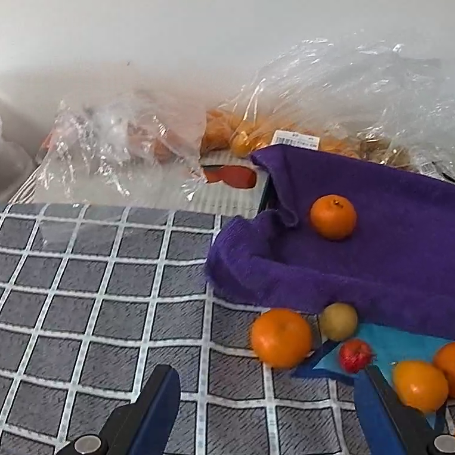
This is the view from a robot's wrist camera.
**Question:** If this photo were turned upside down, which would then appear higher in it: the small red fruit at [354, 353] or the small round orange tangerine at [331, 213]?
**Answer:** The small red fruit

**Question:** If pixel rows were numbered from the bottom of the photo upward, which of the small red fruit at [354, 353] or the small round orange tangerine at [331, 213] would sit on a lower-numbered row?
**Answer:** The small red fruit

